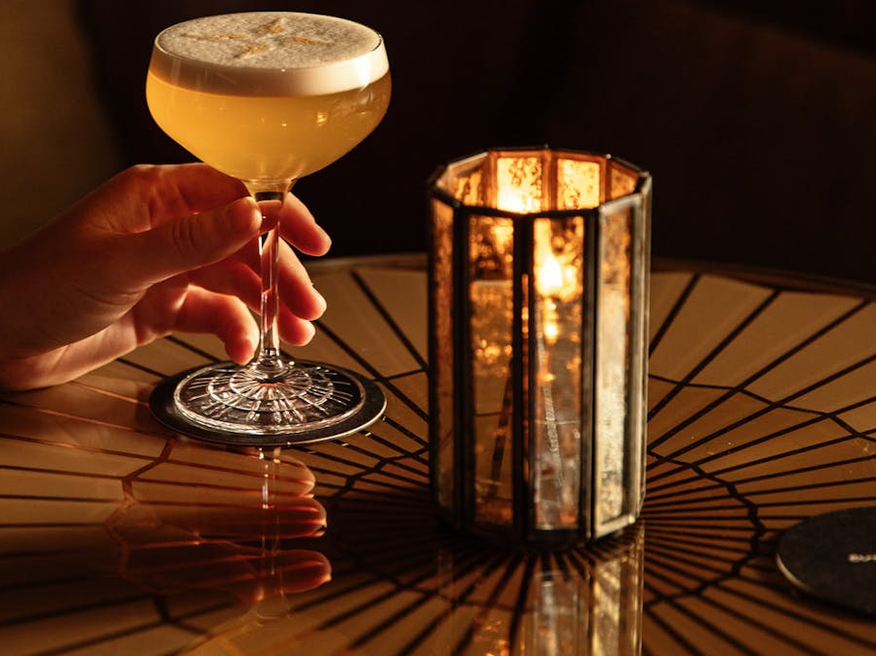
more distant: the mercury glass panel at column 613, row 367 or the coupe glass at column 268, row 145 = coupe glass
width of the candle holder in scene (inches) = 3.0
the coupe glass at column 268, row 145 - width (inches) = 3.2
